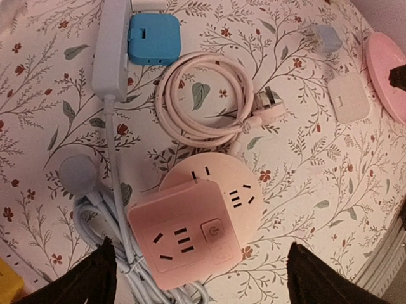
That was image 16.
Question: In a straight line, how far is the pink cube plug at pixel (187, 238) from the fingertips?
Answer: Approx. 30mm

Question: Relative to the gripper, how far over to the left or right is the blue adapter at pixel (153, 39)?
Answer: Left 52mm

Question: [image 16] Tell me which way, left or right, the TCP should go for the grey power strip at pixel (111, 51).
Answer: Left

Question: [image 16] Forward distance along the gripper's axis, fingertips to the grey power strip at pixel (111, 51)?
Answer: Approx. 132mm

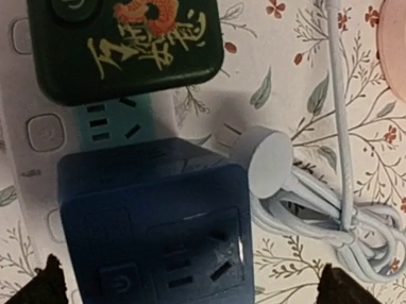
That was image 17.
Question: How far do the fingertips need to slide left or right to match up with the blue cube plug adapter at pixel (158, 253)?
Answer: Left 11mm

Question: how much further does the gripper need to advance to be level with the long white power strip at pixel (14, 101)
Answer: Approx. 64mm

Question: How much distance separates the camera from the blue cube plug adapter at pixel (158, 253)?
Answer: Approx. 103mm

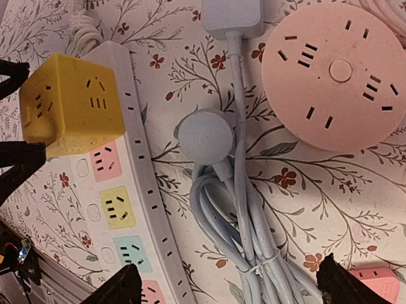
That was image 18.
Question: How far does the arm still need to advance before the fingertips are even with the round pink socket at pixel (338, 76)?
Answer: Approx. 76mm

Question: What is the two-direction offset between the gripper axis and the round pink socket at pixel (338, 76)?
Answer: Right 67mm, then up 75mm

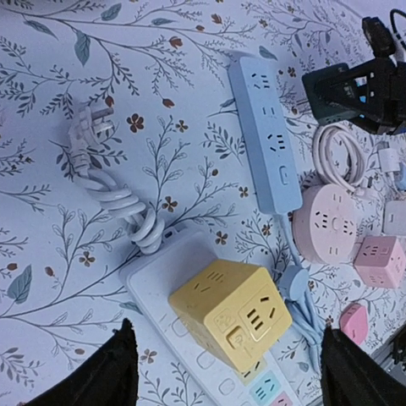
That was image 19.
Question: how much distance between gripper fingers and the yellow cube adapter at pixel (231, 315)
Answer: Approx. 85mm

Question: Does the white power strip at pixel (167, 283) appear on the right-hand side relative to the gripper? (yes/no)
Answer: No

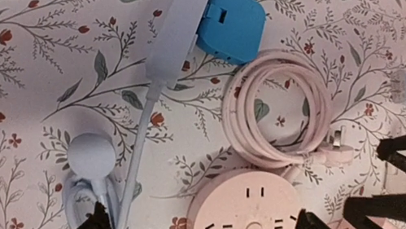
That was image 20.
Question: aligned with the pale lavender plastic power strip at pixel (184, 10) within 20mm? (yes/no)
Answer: No

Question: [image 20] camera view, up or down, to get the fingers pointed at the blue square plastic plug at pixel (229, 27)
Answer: Up

